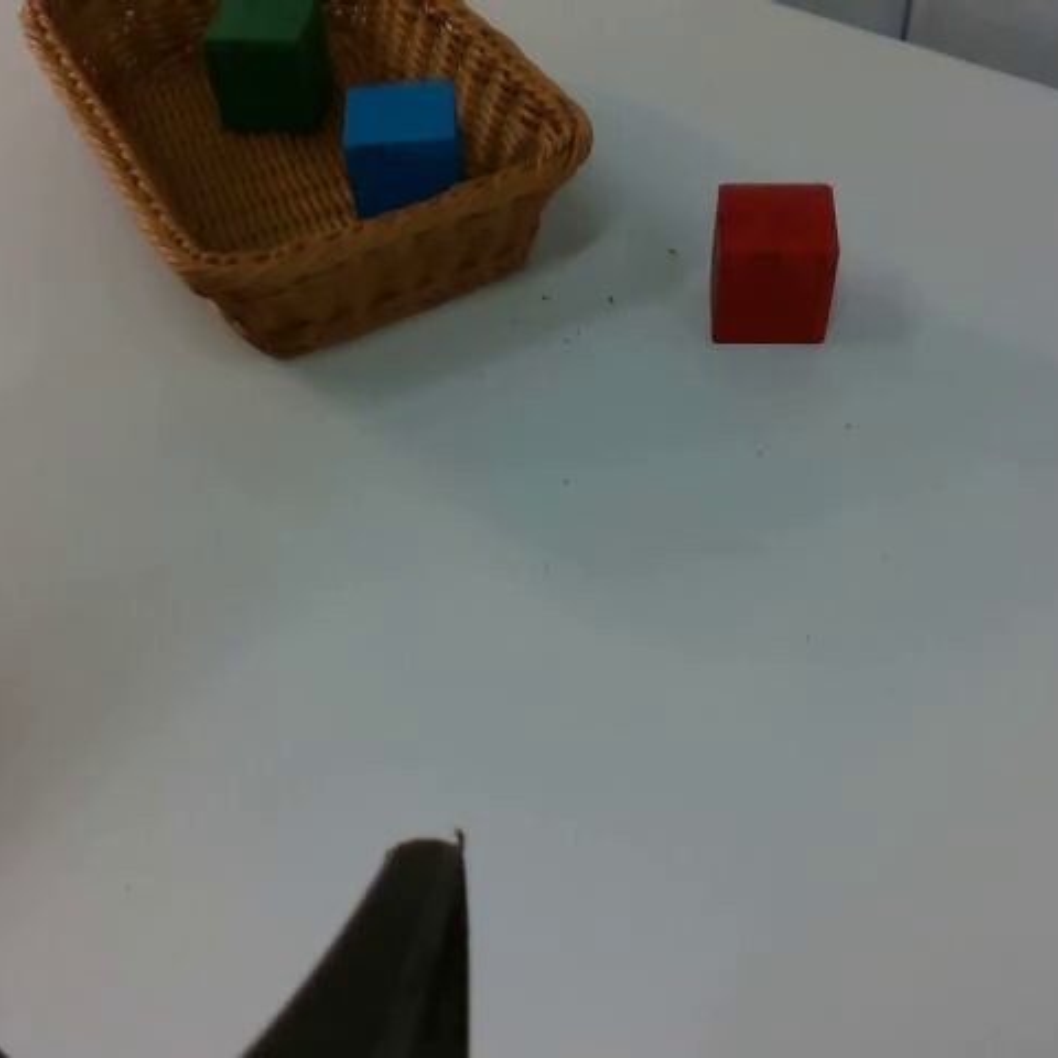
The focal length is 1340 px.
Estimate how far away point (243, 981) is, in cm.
41.0
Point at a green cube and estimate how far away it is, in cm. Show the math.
Position in the image: (267, 45)
Opposite edges: (208, 67), (329, 67)
Size in pixels = 329 − 208 = 121 px
Actual size ≈ 6.2 cm
Depth = focal length × actual size / size in pixels = 1340 × 6.2 / 121 = 68.7 cm
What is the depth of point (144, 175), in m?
0.581
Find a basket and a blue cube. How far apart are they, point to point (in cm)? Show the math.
Basket: at (252, 219), depth ≈ 65.2 cm
Blue cube: at (400, 126), depth ≈ 59.9 cm
Gap in the image plane ≈ 8.1 cm
Depth gap = 65.2 − 59.9 = 5.3 cm
Distance = √(gap in the image plane² + depth gap²) = √(8.1² + 5.3²) = 9.7 cm
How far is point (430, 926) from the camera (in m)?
0.098
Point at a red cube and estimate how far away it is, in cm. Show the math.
Position in the image: (776, 230)
Opposite edges: (775, 186), (775, 342)
Size in pixels = 342 − 186 = 156 px
Actual size ≈ 6.6 cm
Depth = focal length × actual size / size in pixels = 1340 × 6.6 / 156 = 56.7 cm
